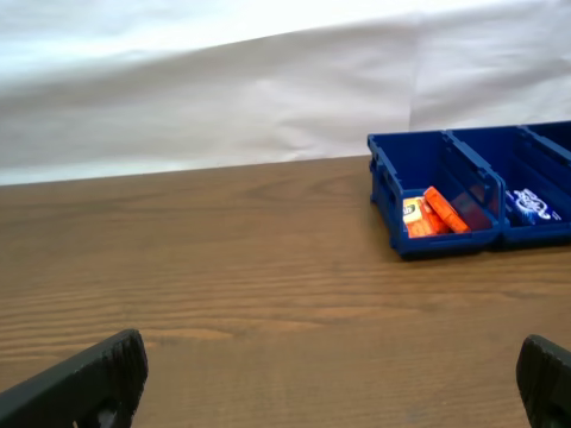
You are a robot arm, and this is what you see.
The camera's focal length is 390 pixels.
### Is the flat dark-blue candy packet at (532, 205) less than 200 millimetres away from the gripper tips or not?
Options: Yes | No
No

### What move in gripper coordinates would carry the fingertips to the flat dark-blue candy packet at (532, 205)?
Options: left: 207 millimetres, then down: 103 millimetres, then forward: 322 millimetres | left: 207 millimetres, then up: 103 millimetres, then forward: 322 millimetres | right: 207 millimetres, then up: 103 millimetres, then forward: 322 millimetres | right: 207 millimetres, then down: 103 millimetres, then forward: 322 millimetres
right: 207 millimetres, then down: 103 millimetres, then forward: 322 millimetres

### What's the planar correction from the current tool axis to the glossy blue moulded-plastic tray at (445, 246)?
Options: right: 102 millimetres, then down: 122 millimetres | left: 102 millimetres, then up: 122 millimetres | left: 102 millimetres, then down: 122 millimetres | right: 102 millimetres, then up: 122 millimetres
right: 102 millimetres, then down: 122 millimetres

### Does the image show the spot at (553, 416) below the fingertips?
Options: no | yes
yes

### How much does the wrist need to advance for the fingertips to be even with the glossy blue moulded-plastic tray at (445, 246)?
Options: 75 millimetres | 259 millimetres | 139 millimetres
259 millimetres

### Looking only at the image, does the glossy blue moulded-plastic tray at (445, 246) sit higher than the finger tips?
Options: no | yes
yes

